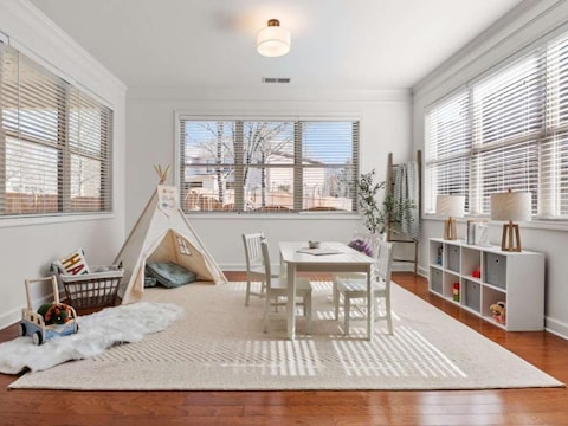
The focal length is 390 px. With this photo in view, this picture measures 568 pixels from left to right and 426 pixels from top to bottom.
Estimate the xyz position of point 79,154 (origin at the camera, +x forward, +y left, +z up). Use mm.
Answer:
(4412, 2392, 686)

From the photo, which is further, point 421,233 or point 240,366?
point 421,233

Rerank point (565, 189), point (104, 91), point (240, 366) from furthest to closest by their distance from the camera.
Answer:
point (104, 91), point (565, 189), point (240, 366)

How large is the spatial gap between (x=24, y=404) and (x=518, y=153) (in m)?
4.19

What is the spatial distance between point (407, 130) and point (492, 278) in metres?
3.07

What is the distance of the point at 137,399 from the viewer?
6.43 feet

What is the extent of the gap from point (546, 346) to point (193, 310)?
110 inches

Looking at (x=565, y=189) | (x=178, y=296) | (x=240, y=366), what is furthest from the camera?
(x=178, y=296)

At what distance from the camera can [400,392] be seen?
2123mm

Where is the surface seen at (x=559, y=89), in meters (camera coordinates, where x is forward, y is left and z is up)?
(3.23, -2.18, 0.98)

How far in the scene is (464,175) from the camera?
4.66 metres

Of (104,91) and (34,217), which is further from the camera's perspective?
(104,91)

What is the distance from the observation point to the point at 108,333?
9.01 ft

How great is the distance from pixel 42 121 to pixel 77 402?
111 inches

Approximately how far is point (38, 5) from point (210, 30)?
1.51 m

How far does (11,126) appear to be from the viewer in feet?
10.3

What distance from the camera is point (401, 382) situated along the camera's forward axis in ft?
7.26

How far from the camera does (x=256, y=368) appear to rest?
234 cm

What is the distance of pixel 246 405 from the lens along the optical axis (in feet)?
6.35

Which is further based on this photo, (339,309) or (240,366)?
(339,309)

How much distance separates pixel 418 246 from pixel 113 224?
14.2 ft

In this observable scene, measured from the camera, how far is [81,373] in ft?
7.25

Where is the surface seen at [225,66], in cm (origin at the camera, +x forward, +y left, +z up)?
(485, 74, 184)
